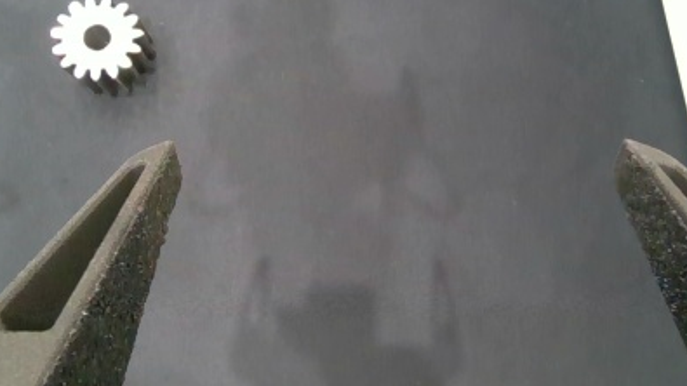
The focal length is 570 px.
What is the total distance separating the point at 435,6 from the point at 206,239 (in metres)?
0.208

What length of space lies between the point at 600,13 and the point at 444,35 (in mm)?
110

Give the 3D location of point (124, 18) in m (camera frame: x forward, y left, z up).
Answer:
(0.319, 0.124, 0.099)

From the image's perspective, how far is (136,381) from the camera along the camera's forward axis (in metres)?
0.321

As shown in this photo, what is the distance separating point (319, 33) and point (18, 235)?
216 millimetres

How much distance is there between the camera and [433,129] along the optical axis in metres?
0.355

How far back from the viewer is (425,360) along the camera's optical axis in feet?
1.098

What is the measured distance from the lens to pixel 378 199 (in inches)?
13.63

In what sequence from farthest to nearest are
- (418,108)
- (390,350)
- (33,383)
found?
(418,108) > (390,350) > (33,383)

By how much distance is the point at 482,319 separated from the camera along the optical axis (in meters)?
0.341

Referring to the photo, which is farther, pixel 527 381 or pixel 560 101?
pixel 560 101

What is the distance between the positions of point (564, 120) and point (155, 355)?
0.289 meters

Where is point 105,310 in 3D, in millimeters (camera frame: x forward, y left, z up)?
(88, 37, -18)

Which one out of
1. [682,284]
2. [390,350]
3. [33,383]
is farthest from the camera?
[390,350]

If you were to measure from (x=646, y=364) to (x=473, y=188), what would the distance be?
0.150m

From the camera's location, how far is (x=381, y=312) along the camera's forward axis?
33.7 cm

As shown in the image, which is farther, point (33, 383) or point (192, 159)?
point (192, 159)

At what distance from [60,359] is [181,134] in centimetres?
28.1

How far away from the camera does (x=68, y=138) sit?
337mm

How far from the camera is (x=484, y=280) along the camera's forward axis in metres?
0.344

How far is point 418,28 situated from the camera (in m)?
0.364

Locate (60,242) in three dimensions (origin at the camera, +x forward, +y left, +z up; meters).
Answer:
(0.092, 0.046, -0.008)

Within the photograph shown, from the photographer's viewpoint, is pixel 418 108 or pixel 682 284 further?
pixel 418 108
